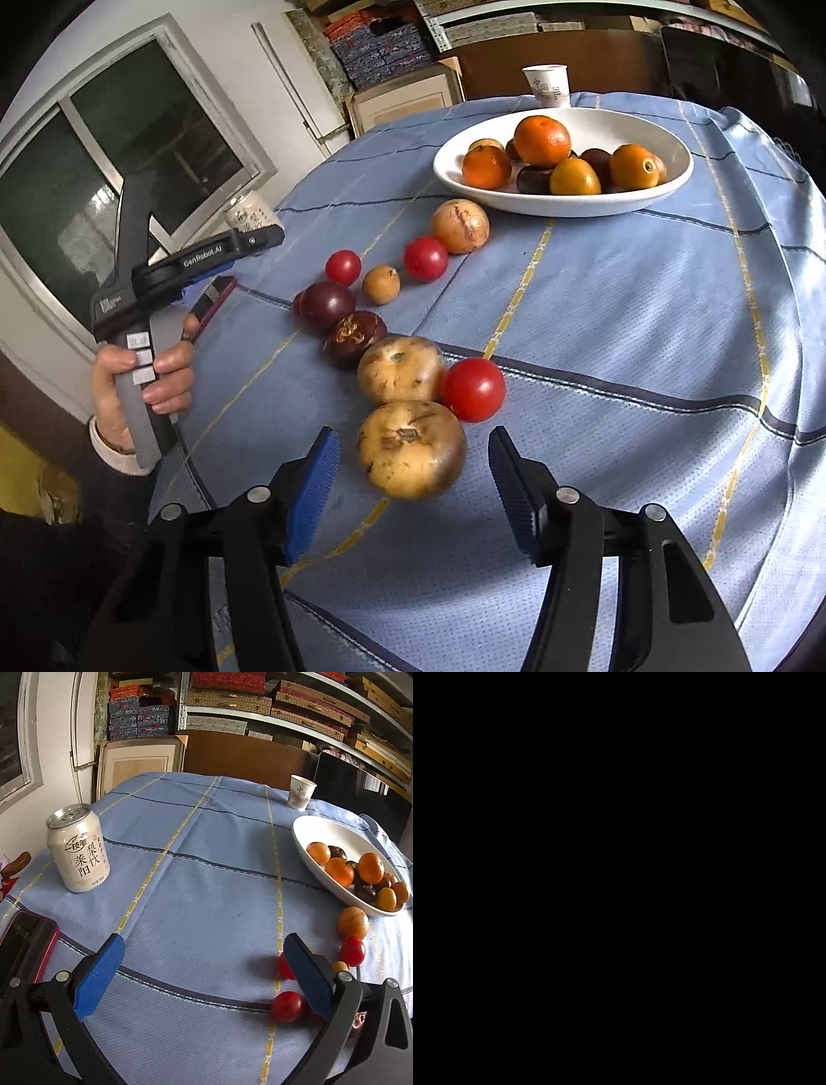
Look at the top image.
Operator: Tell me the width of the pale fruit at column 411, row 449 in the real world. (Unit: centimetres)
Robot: 4.3 centimetres
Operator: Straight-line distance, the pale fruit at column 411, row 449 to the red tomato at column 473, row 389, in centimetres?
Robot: 3.8 centimetres
